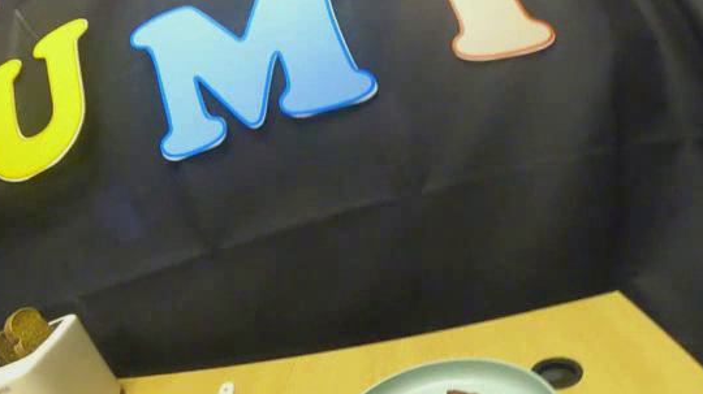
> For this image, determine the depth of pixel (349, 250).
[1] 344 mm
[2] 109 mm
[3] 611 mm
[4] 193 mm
3
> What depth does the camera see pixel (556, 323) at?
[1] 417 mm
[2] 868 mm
1
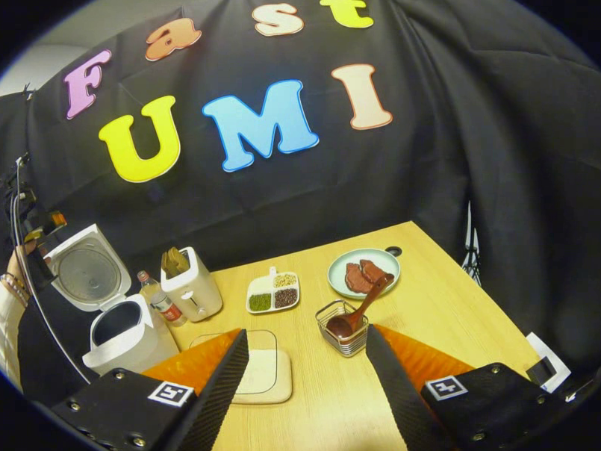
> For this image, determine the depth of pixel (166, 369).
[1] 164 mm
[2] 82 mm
2
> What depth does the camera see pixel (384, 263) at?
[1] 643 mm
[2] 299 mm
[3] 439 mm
1
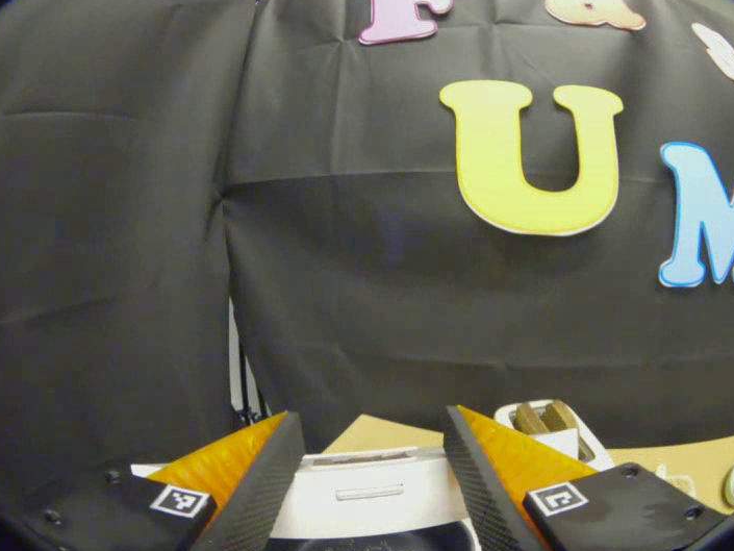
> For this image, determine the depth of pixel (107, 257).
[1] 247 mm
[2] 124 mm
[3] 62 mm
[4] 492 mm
4
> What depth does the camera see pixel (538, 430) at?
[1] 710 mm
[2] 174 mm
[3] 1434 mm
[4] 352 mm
4
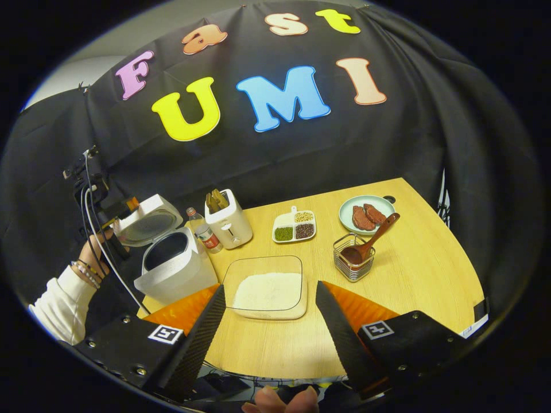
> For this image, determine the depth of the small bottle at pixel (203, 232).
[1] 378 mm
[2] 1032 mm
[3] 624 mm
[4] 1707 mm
3
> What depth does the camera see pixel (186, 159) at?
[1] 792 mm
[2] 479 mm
1
